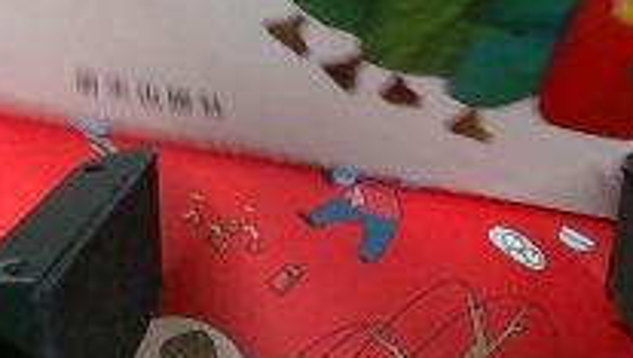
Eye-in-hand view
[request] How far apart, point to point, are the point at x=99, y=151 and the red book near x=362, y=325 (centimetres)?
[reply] My estimate is 5.4 cm.
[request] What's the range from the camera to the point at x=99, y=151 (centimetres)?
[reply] I'd say 11.6 cm.
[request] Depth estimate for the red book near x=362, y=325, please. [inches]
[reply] The depth is 4.0 in.
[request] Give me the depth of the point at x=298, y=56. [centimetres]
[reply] It's roughly 9.7 cm from the lens.
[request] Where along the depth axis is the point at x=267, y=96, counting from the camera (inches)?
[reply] Maybe 4.1 in.
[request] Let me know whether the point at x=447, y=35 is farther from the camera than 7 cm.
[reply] Yes.
